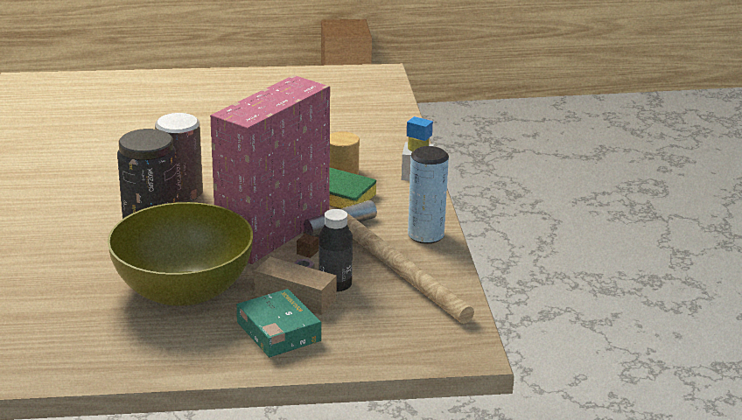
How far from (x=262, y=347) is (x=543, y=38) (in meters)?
3.167

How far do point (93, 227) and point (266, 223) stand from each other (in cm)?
27.1

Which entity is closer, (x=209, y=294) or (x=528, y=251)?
(x=209, y=294)

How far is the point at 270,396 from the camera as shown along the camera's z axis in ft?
4.993

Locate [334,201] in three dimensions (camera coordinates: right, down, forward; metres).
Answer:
(-0.054, -0.012, 1.905)

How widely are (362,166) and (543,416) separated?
3.924 ft

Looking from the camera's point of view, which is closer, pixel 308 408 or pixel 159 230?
pixel 159 230

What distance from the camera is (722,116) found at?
454.2 cm

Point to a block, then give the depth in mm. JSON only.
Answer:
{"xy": [419, 129], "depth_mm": 1961}

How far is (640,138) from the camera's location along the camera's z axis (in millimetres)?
4367

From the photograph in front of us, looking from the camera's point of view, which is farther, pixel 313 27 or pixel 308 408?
pixel 313 27

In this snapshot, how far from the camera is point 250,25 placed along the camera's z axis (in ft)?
14.255

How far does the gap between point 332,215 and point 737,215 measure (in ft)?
8.257

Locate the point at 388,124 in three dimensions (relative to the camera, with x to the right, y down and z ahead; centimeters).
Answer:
(2.9, -14.6, 217.4)

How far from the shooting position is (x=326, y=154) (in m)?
1.832

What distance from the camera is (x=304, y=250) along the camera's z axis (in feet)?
5.837

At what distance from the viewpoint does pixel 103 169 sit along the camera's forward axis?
2.005 m

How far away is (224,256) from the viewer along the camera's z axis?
1733mm

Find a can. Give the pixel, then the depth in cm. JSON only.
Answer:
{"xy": [185, 152], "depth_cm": 187.2}
